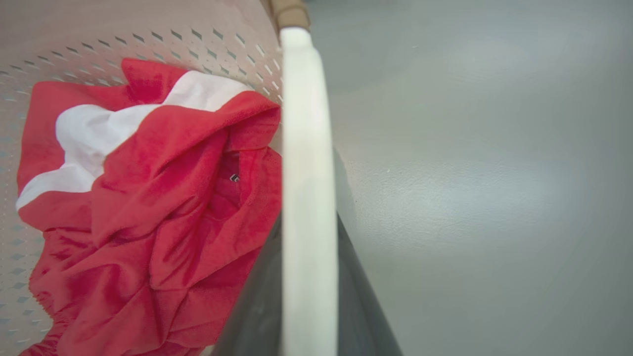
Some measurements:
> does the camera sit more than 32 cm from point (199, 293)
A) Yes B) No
B) No
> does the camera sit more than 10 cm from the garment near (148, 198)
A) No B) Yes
B) Yes
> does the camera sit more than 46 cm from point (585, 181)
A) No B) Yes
A) No
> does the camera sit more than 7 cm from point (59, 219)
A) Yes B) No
A) Yes
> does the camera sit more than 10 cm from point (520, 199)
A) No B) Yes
B) Yes
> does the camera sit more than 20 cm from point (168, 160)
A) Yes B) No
B) No
